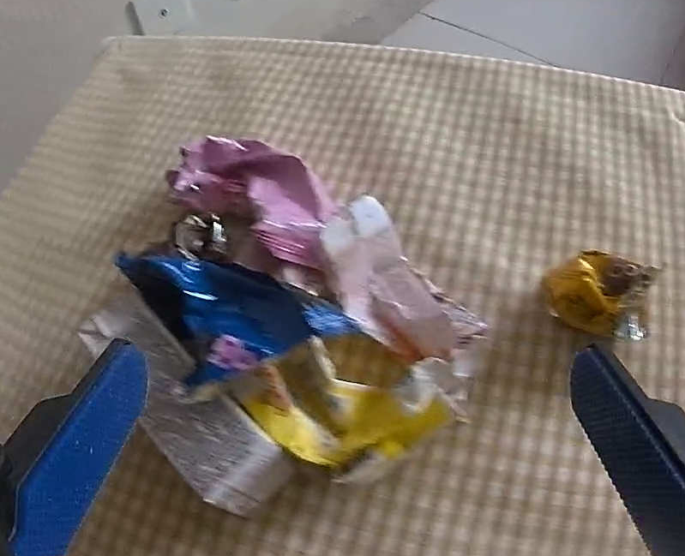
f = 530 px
Estimate how far the spot at (639, 453) lies from the spot at (295, 192) in the physical scene.

232 millimetres

Estimate how far the spot at (465, 370) lies from the spot at (607, 2) in the physical scene.

1310 millimetres

Estimate how far the spot at (382, 118) lies from the spot at (241, 352) in the physical scene.

217 millimetres

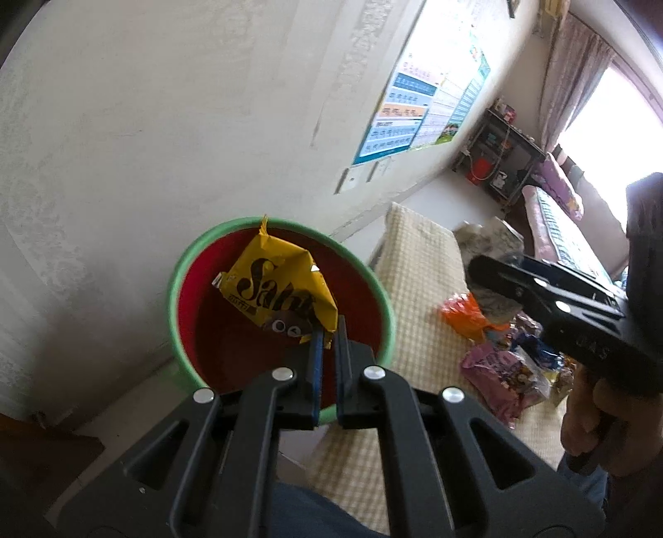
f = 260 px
Estimate how far the spot at (487, 99) lies from the spot at (465, 68) in the physical scene.

1140 millimetres

Estimate how far the spot at (130, 201) lies from the spot at (240, 177) in the physical scene.

187 millimetres

Estimate how far the spot at (332, 66) lies from the spot at (506, 157) in the physical scene.

2497 millimetres

